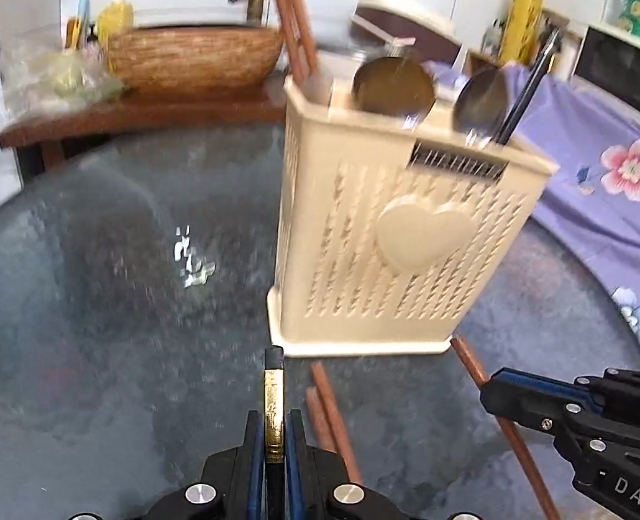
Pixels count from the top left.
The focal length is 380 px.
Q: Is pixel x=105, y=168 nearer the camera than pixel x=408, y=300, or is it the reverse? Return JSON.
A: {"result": "pixel x=408, y=300"}
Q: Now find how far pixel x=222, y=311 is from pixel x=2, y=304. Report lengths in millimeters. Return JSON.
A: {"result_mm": 182}
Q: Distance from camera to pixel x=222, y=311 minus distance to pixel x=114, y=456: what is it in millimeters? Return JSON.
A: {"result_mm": 99}
